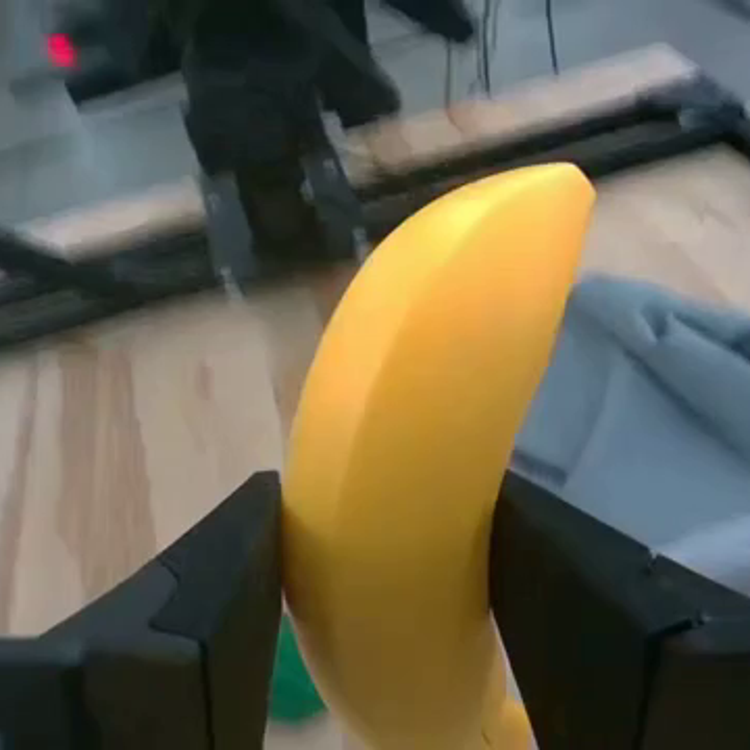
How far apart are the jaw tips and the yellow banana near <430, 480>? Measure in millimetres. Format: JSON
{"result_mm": 22}
